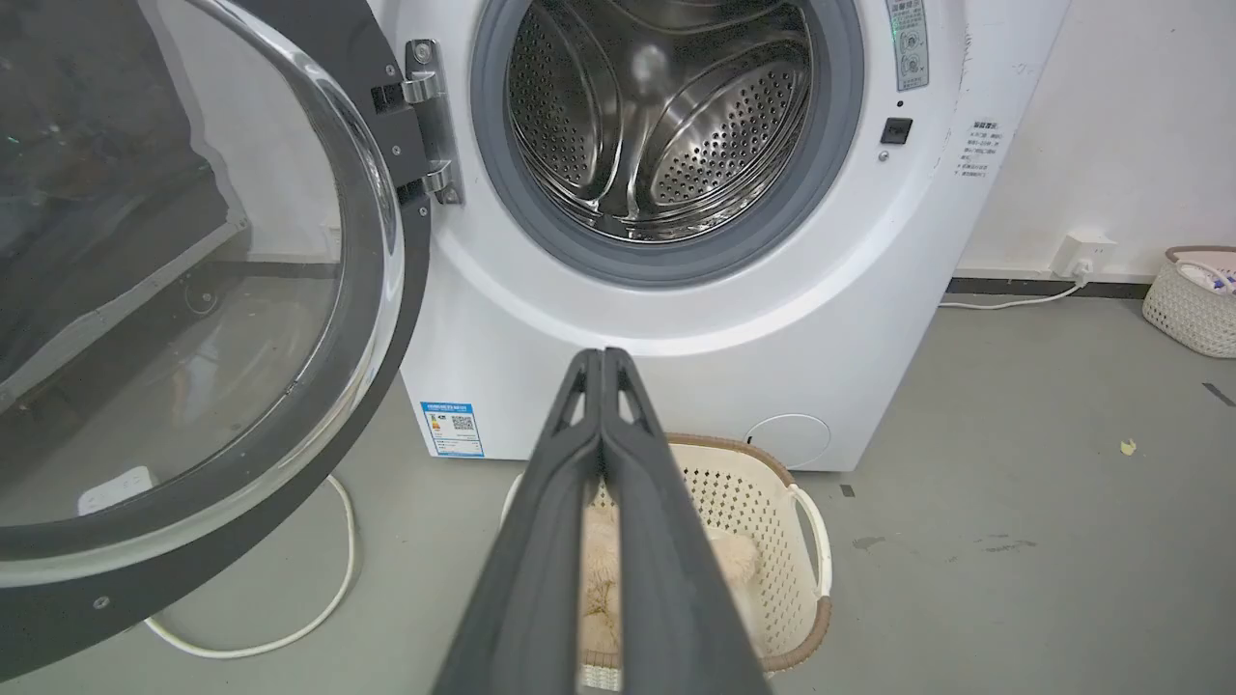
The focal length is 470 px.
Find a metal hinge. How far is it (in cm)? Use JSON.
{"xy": [422, 59], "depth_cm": 38.7}
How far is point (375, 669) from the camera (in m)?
0.490
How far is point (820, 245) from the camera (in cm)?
47.2
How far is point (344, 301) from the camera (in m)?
0.351
